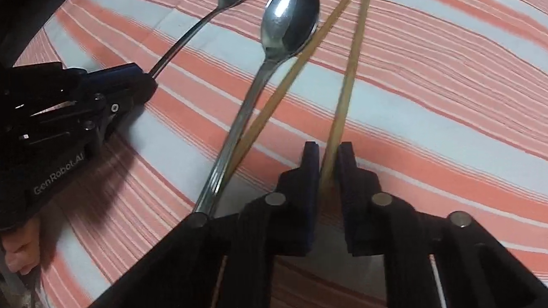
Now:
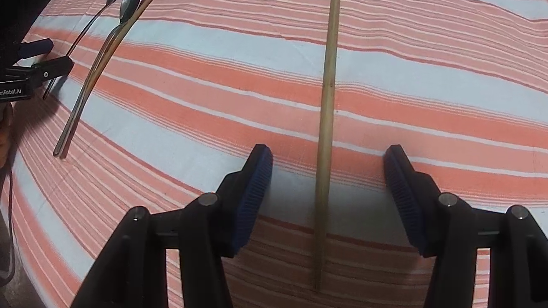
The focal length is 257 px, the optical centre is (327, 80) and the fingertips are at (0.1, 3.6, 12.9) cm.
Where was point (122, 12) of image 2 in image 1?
[276, 36]
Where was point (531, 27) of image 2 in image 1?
out of view
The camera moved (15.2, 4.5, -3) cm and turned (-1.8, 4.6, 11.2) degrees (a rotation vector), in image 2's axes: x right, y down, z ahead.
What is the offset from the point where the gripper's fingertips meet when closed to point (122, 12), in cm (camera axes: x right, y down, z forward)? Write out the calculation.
In image 1: (276, 36)
Lens distortion: too large to triangulate
Estimated depth ~ 18.3 cm
Right of the camera ~ -19.8 cm
Down from the camera ~ -6.6 cm
Offset = (right, down, depth) - fingertips = (-19.8, -6.6, 18.3) - (0.1, 3.6, 12.9) = (-19.9, -10.2, 5.4) cm
Between the fingers? no
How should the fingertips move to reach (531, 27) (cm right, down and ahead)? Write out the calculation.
In image 1: out of view, so can't triangulate
Estimated depth ~ 16.9 cm
Right of the camera ~ 18.0 cm
Down from the camera ~ -4.7 cm
Offset = (right, down, depth) - fingertips = (18.0, -4.7, 16.9) - (0.1, 3.6, 12.9) = (17.9, -8.3, 4.0) cm
Between the fingers? no
